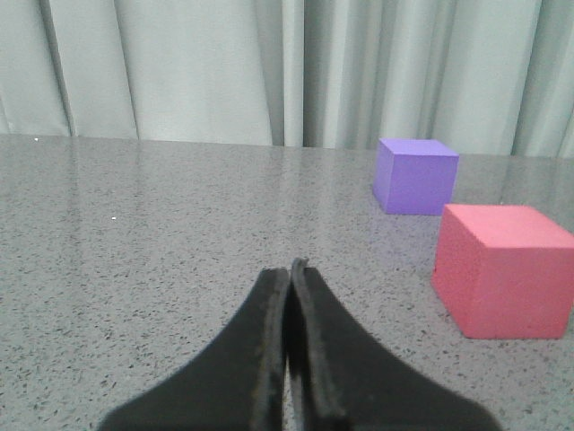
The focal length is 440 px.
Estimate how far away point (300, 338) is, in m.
0.10
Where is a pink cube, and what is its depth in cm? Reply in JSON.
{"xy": [503, 276], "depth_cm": 24.0}
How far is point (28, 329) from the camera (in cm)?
24.8
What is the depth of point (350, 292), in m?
0.29
